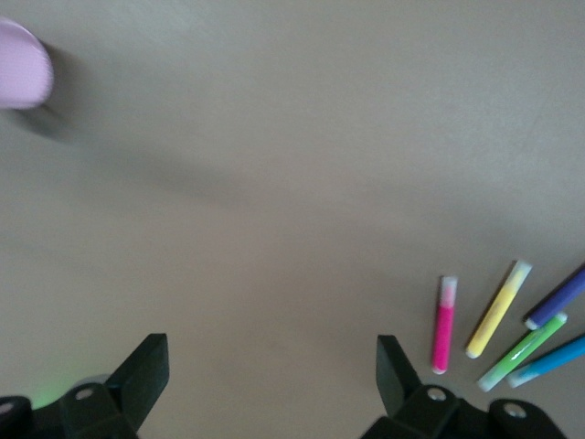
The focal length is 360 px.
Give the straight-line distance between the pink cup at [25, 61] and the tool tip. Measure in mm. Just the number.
371

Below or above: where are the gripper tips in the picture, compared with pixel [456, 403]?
above

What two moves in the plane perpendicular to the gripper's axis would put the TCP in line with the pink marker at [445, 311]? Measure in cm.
right by 18.6; down by 6.2

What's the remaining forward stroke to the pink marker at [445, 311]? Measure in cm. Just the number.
24.3

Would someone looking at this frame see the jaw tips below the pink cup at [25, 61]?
yes

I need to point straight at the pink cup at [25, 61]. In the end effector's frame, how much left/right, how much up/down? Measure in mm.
left by 248; up by 201

